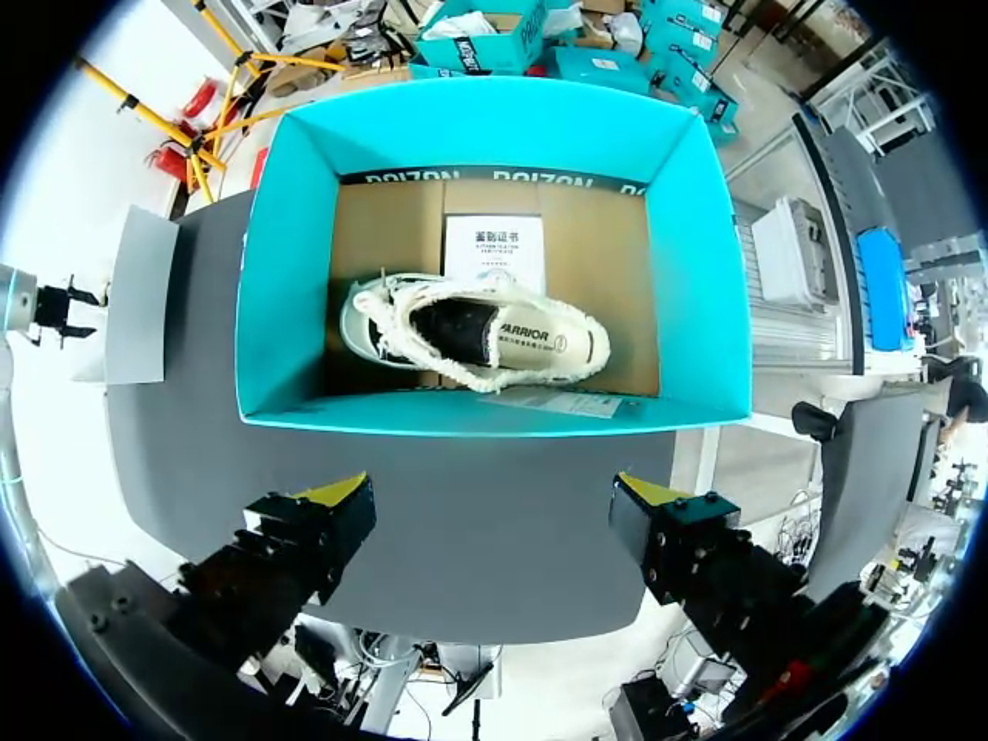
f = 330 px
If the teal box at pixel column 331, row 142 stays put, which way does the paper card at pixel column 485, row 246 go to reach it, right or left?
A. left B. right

A. left

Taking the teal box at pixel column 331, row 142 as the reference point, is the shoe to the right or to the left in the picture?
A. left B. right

B. right

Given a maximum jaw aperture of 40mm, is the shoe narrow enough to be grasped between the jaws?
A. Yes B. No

B. No

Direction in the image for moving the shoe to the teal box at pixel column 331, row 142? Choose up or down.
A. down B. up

B. up

